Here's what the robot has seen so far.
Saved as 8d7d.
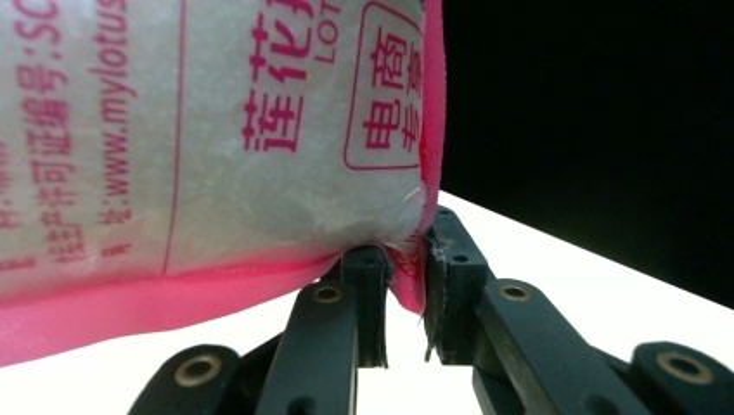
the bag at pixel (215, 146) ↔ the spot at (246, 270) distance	1.1 inches
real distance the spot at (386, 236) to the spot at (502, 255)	9.0 inches
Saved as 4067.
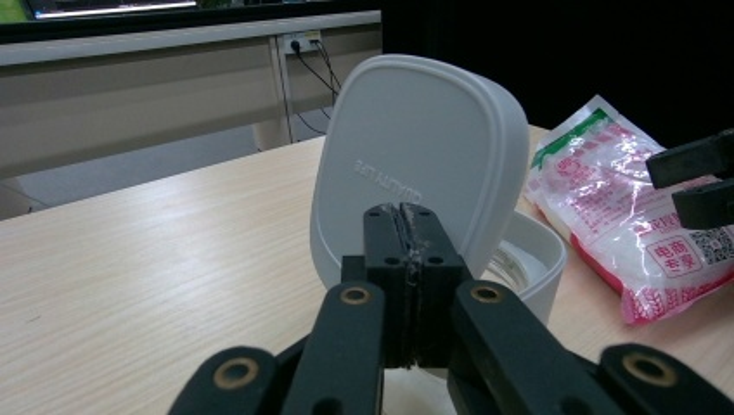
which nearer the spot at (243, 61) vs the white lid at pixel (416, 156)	the white lid at pixel (416, 156)
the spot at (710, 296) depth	10.1 inches
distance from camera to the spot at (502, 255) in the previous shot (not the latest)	11.4 inches
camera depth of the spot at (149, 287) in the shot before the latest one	2.8 inches
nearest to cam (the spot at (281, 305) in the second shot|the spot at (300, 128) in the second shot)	the spot at (281, 305) in the second shot
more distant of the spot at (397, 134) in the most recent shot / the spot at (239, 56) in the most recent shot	the spot at (239, 56) in the most recent shot
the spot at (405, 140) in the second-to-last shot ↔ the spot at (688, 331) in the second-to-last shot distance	9.9 inches
